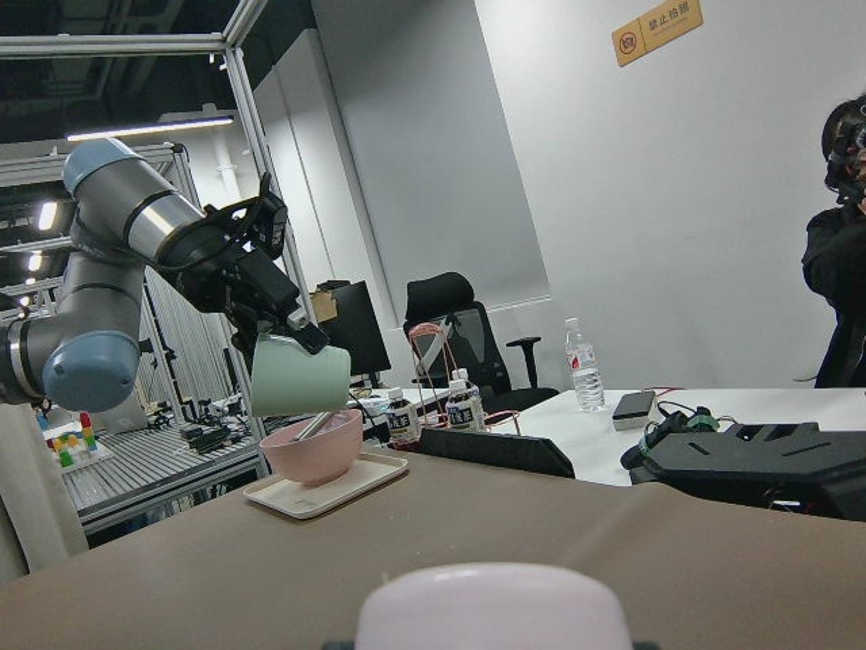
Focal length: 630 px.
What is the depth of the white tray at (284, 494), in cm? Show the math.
True size ≈ 25.0 cm
Edge pixels: (266, 506), (407, 464)
Size in pixels = sqrt((407 - 266)^2 + (506 - 464)^2) = 147 px
Depth = focal length * true size / size in pixels = 630 * 25.0 / 147 = 107.1 cm
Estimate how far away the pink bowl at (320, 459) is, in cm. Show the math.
True size ≈ 16.8 cm
Edge pixels: (271, 463), (361, 439)
Size in pixels = sqrt((361 - 271)^2 + (463 - 439)^2) = 93 px
Depth = focal length * true size / size in pixels = 630 * 16.8 / 93 = 113.8 cm
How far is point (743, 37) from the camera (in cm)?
232.6
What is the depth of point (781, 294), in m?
2.45
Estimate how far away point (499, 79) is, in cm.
331.4
